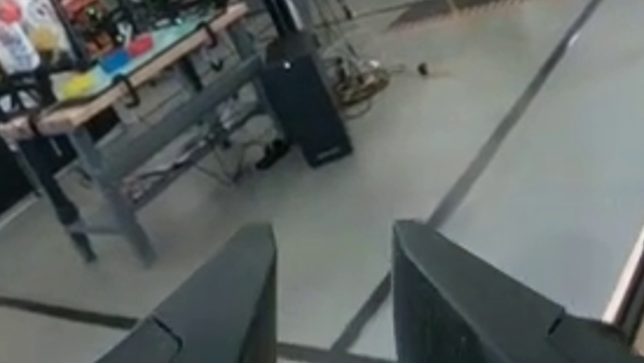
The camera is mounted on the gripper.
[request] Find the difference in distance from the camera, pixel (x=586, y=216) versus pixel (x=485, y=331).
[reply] 2.56 metres.
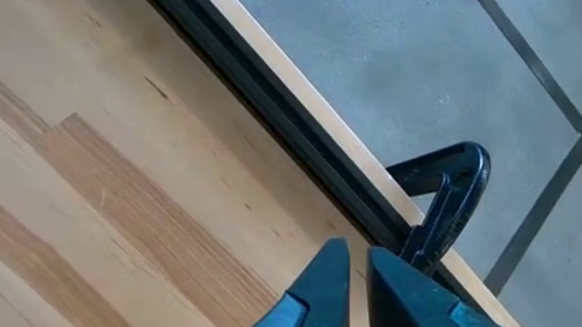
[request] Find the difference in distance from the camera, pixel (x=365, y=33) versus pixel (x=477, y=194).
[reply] 1.10 metres.
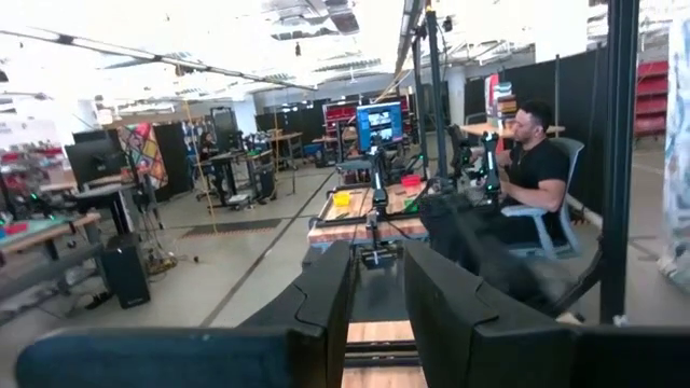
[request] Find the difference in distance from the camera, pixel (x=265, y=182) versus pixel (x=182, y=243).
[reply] 1.54 metres.
